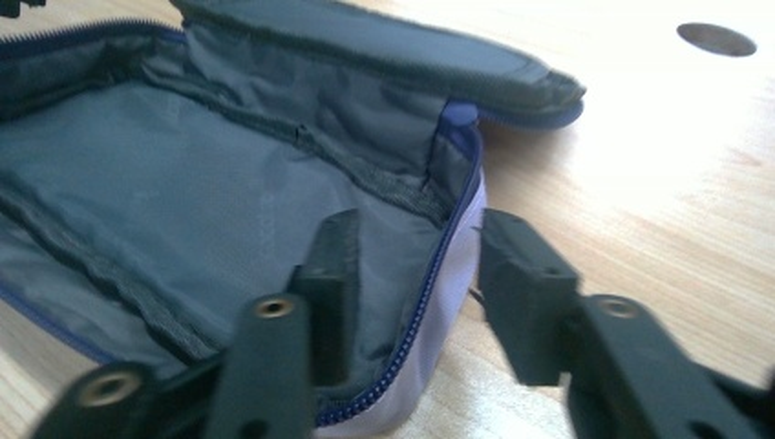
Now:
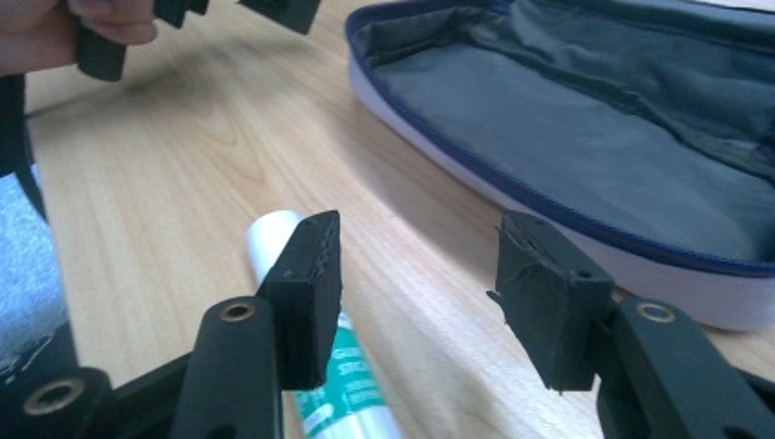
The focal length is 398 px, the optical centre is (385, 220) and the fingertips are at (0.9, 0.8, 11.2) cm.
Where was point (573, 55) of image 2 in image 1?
[256, 90]
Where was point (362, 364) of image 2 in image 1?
out of view
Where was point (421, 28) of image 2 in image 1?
[55, 69]
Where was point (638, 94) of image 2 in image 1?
[317, 132]
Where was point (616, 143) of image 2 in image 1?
[291, 198]
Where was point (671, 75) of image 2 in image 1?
[344, 109]
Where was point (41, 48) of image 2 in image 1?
out of view
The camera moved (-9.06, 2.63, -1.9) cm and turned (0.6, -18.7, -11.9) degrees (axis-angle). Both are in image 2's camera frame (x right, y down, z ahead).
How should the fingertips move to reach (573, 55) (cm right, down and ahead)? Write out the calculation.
Match in image 1: (256, 90)
Lens distortion: small
Corrected for the turn = (256, 90) rotated by (-0.6, 18.7, 11.9) degrees = (417, 90)
Shift in x = 417 - 573 = -156 px
Pixels from centre = 417 - 385 = 32 px
Depth = (focal length × move right - pixels from centre × move ahead) / shift = (398 × (-9.06) - 32 × (-1.9)) / (-156) = (-3605.88 - (-60.8)) / (-156) = -3545.08 / (-156) = 22.7 cm
Right of the camera = (x - centre x) × depth / focal length = (573 - 385) × 22.7 / 398 = 10.7 cm
Down from the camera = (y - centre y) × depth / focal length = (55 - 220) × 22.7 / 398 = -9.4 cm
From the fingertips = (right, down, depth) - fingertips = (10.7, -9.4, 22.7) - (0.9, 0.8, 11.2) = (9.8, -10.2, 11.5) cm
Would closing now pinch that exact spot? no
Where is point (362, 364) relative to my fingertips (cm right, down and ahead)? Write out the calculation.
Match in image 1: out of view, so can't triangulate
Depth by eye ≈ 12.1 cm
Right of the camera = (x - centre x) × depth / focal length = (362 - 385) × 12.1 / 398 = -0.7 cm
Down from the camera = (y - centre y) × depth / focal length = (364 - 220) × 12.1 / 398 = 4.4 cm
From the fingertips = (right, down, depth) - fingertips = (-0.7, 4.4, 12.1) - (0.9, 0.8, 11.2) = (-1.6, 3.6, 0.9) cm
Would closing now pinch that exact spot? no
